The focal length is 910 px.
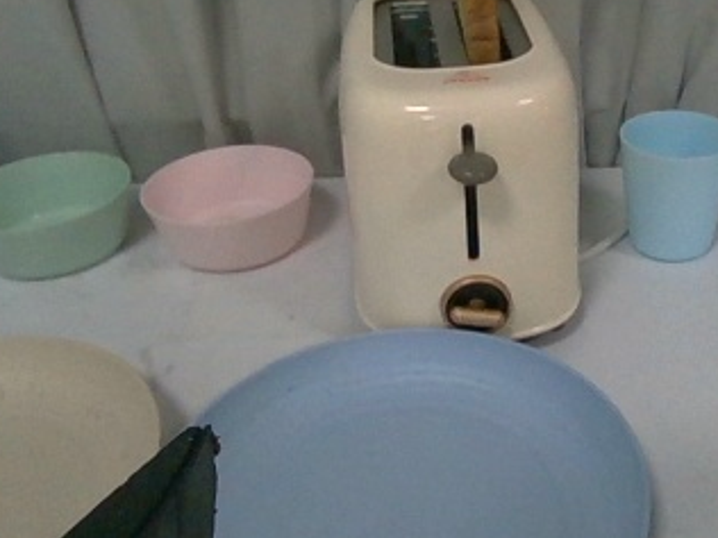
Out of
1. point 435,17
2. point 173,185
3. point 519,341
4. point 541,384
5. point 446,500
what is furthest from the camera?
point 173,185

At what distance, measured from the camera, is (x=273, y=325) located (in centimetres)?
58.3

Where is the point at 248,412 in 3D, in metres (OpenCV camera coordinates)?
(-0.056, 0.074, 0.486)

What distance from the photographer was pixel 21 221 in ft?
2.312

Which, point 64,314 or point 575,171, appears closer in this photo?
point 575,171

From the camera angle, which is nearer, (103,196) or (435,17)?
(435,17)

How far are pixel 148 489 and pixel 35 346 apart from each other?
482mm

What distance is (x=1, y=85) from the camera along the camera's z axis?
0.701 meters

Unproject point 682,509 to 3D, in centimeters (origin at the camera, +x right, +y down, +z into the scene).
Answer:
(15.4, 11.5, 42.0)

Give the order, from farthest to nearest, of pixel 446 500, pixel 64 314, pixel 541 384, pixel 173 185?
pixel 173 185 > pixel 64 314 > pixel 541 384 > pixel 446 500

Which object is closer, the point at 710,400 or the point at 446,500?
the point at 446,500

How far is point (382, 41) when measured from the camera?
20.95 inches

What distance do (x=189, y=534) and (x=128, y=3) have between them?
62.1cm

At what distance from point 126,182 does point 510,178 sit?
323mm

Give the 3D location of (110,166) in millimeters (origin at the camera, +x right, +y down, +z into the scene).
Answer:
(-185, -78, 706)

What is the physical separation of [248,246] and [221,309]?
5.0cm

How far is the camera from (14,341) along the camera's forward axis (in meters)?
0.551

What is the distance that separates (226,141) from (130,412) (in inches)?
11.13

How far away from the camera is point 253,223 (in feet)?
2.026

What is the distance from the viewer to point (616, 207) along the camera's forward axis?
0.664 meters

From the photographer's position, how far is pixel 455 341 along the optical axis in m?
0.502

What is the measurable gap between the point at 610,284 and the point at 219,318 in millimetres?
254

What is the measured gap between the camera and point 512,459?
45.4 cm
